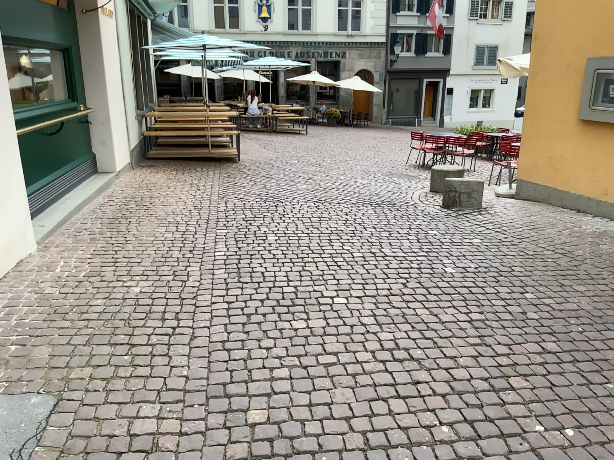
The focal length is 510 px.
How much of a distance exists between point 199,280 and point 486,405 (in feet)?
7.63

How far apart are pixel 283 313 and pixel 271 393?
92 centimetres

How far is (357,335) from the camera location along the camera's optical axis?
3.12 m

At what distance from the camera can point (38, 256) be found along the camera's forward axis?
430cm

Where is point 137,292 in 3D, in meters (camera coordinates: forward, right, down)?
(3.72, -1.20, 0.45)

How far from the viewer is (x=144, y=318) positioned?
131 inches

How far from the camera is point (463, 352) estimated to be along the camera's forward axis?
294 centimetres

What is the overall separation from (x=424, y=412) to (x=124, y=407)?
141cm

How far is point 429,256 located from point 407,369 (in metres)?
2.08

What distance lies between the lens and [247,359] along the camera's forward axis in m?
2.85

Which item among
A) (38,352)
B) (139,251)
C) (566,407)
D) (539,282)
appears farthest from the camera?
(139,251)

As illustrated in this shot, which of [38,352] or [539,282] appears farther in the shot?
[539,282]

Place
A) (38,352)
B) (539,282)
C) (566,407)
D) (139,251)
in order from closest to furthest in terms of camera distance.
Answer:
(566,407) → (38,352) → (539,282) → (139,251)

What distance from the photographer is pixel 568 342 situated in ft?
10.1

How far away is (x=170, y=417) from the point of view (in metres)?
2.34

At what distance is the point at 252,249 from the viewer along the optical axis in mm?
4727

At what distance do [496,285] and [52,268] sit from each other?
11.5 ft

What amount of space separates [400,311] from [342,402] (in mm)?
1158

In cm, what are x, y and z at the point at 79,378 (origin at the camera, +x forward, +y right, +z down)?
(262, -114, 76)

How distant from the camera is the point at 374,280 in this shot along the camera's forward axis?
4.06m

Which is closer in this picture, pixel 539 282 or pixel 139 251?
pixel 539 282

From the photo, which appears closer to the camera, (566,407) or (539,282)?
(566,407)

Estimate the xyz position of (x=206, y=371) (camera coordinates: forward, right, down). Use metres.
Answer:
(2.72, -0.51, 0.75)
